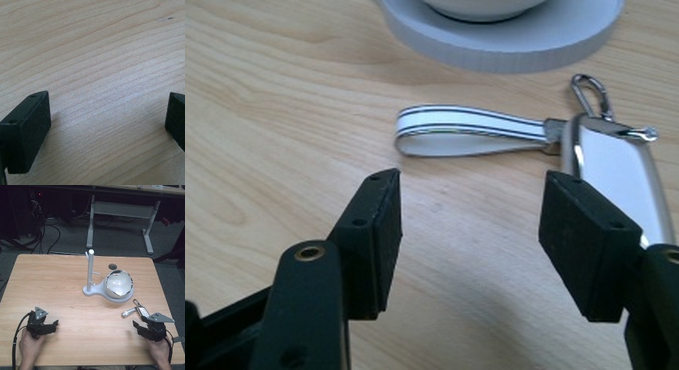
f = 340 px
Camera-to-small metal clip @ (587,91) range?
about 190 mm
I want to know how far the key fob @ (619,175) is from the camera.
about 137 mm
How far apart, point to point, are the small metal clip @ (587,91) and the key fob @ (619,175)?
about 74 mm
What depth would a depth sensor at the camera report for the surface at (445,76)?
about 201 mm
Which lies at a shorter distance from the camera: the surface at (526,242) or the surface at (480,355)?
the surface at (480,355)
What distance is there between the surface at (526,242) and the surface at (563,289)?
about 23 mm
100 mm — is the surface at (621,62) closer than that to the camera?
no
